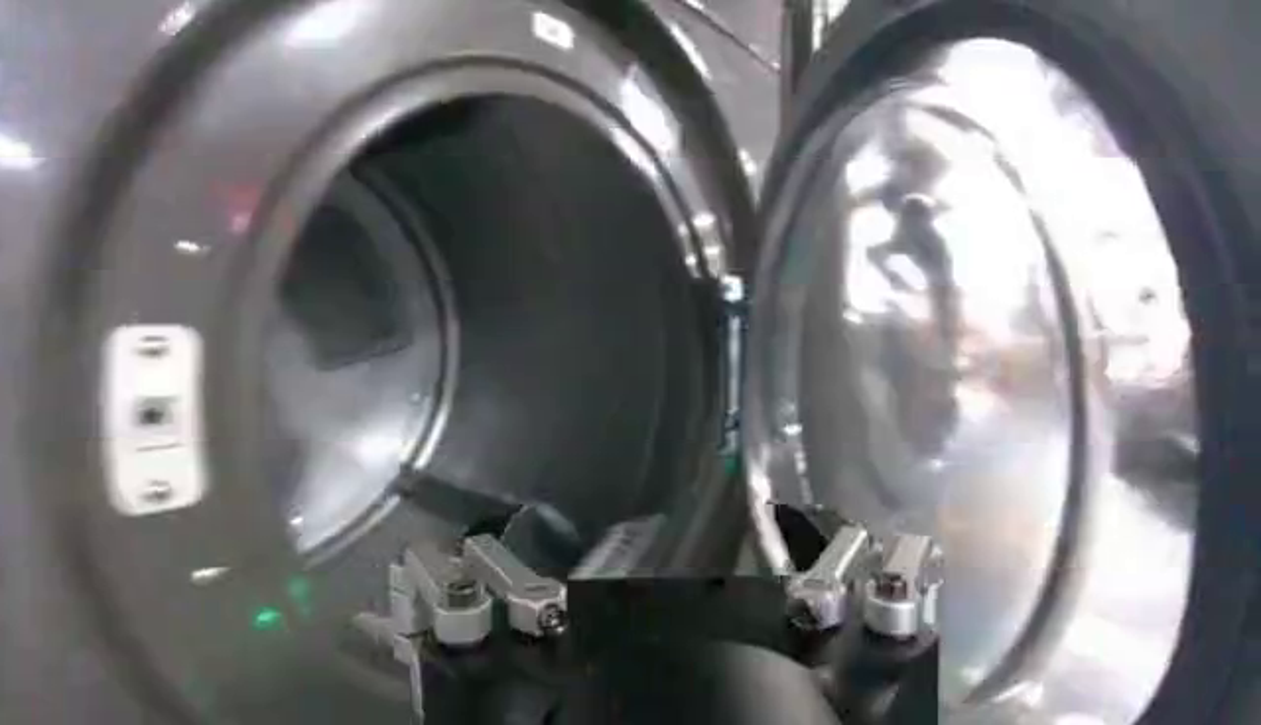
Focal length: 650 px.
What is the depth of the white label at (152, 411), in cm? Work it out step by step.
Physical size ~ 8.3 cm
Edges: (150, 325), (155, 512)
Size in pixels = sqrt((155 - 150)**2 + (512 - 325)**2) = 187 px
Depth = focal length * physical size / size in pixels = 650 * 8.3 / 187 = 28.9 cm
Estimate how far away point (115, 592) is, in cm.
27.9
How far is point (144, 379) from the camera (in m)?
0.281
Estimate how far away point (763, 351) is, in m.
0.600
